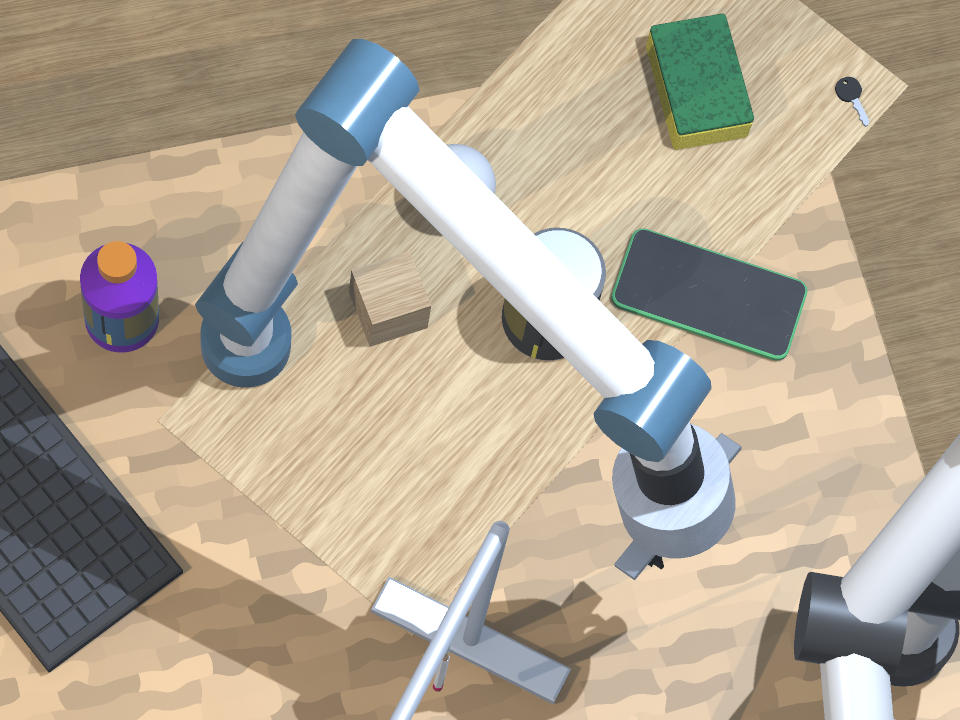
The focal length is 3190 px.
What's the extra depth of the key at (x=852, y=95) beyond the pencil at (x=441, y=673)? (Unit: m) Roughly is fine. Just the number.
0.4

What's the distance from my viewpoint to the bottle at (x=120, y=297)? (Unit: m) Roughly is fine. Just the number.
2.5

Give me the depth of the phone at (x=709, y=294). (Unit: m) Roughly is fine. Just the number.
2.6

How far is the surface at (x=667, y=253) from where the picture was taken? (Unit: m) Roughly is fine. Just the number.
2.6

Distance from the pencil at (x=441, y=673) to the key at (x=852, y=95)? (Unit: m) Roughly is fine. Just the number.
0.7

